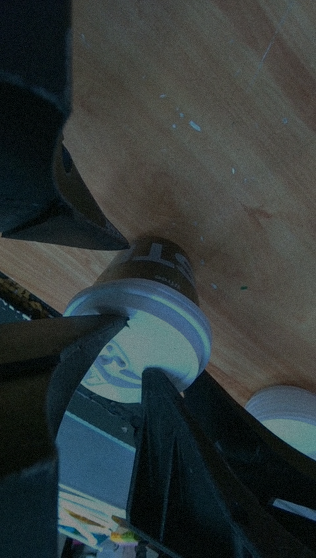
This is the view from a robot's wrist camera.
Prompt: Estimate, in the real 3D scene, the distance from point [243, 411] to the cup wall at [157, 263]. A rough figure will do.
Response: 11 centimetres

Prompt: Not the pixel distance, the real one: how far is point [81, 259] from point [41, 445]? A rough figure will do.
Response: 23 centimetres

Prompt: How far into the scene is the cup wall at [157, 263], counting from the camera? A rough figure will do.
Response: 18 centimetres

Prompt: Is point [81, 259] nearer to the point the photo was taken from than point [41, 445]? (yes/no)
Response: No

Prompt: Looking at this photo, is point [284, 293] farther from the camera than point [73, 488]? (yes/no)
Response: No

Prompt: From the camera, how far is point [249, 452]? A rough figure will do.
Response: 17 centimetres

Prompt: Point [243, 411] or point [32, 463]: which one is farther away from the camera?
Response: Point [243, 411]

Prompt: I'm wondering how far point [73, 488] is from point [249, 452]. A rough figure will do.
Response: 55 centimetres

